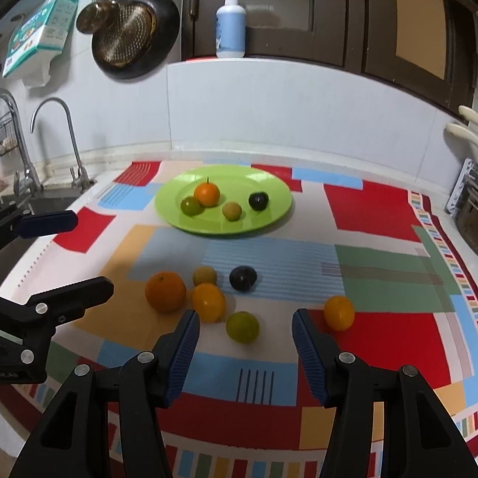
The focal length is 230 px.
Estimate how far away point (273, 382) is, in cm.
16.5
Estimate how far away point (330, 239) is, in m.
0.303
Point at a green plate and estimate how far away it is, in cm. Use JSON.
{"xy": [237, 183], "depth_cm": 40.1}
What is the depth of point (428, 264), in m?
0.273
